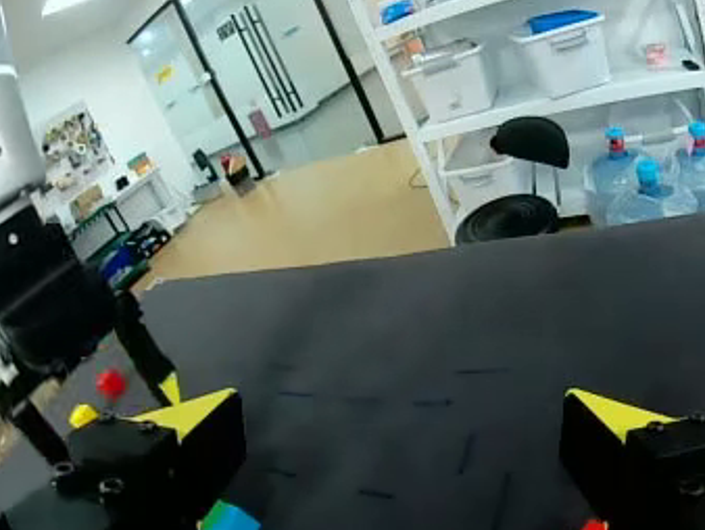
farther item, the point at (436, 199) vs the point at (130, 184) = the point at (130, 184)
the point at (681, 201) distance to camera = 0.86 meters
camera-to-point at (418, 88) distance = 1.46 meters
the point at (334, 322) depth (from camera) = 0.48 meters
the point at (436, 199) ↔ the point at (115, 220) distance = 3.53 meters
